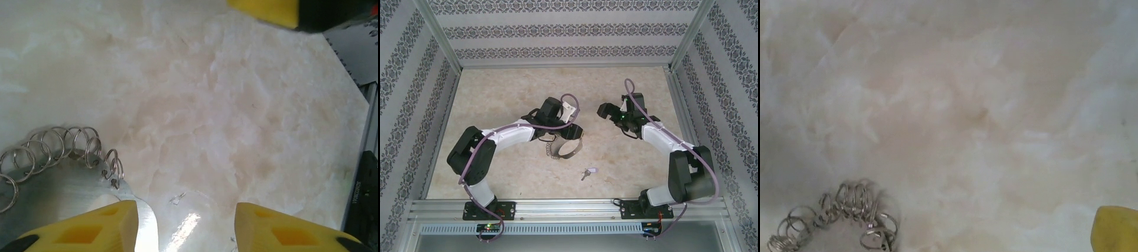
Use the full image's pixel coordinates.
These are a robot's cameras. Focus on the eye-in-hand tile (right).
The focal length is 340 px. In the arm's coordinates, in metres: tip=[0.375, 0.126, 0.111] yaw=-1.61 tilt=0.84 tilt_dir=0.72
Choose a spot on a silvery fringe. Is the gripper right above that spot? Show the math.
Silvery fringe: at (844, 212)
Going straight down, the gripper lands at: (1044, 182)
Error right in the image ≈ -0.149 m
Error up in the image ≈ -0.034 m
Image right, in the arm's axes = (cos(yaw), sin(yaw)) = (cos(-1.61), sin(-1.61)) = (-0.039, -0.999)
Image up, in the arm's axes = (-sin(yaw), cos(yaw)) = (0.999, -0.039)
Move = error right · image right + error up · image up = -0.149 · (-0.039, -0.999) + (-0.034) · (0.999, -0.039) = (-0.028, 0.150) m
New position = tip + move = (0.375, 0.126) + (-0.028, 0.150) = (0.347, 0.276) m
Length of the move = √((-0.028)² + 0.150²) = 0.153 m
Lined up (within 0.02 m)? 0.153 ≥ 0.02, so no
